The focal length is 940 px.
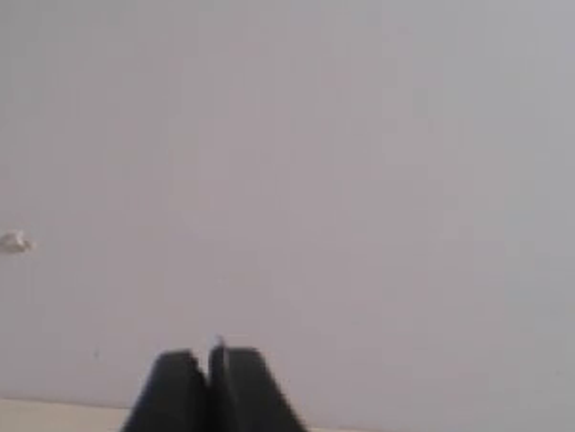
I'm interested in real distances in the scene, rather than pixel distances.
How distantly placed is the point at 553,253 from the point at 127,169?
1.354 feet

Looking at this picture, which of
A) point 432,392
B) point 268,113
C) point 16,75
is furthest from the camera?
point 432,392

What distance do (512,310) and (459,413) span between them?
10.8cm

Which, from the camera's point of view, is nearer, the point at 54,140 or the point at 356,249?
the point at 54,140

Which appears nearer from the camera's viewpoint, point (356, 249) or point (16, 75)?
point (16, 75)

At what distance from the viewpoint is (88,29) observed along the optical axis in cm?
64.1

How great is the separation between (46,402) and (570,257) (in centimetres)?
48.5

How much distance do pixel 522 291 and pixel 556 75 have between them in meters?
0.199

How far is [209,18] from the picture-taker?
0.672 metres

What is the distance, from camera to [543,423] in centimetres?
94.8

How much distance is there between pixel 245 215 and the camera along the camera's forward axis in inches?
29.27

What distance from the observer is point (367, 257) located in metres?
0.806

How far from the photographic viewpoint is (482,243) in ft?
2.785

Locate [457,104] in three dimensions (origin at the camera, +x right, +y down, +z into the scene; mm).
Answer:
(139, -92, 788)

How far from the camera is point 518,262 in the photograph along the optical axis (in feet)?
2.862

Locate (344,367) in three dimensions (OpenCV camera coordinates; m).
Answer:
(0.049, 0.132, 0.836)

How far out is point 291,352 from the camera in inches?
31.73

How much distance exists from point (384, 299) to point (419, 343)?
61 millimetres

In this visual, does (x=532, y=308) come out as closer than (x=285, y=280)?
No

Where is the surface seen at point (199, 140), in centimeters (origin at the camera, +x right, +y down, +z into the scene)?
(-6.6, -5.7, 70.3)

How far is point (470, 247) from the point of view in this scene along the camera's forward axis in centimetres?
84.5

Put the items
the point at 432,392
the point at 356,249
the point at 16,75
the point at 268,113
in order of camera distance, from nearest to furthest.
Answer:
the point at 16,75, the point at 268,113, the point at 356,249, the point at 432,392

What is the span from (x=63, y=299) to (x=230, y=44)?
0.754ft
